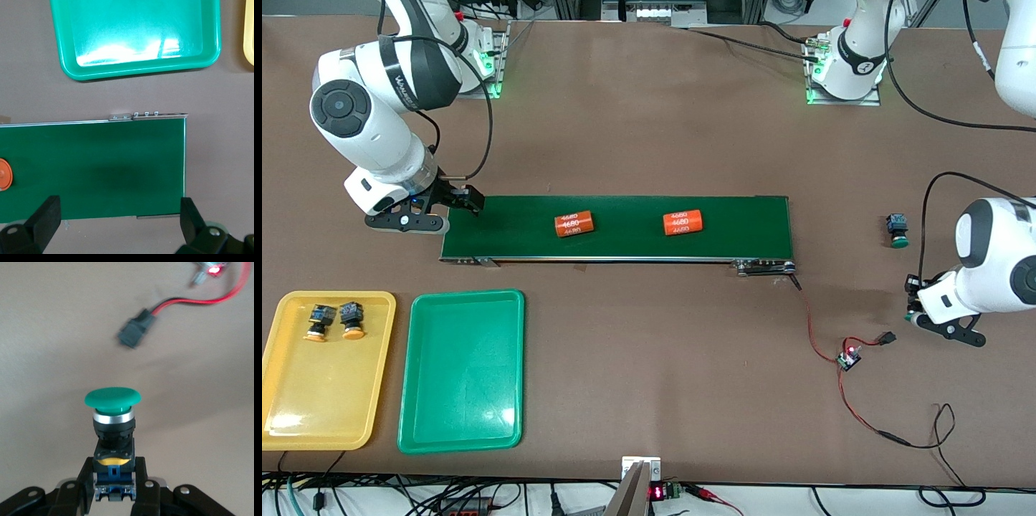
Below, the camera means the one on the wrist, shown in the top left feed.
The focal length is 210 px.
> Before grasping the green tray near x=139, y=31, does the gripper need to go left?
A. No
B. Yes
A
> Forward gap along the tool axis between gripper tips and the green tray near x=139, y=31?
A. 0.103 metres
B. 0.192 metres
B
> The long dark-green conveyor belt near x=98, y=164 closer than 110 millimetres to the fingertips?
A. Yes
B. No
B
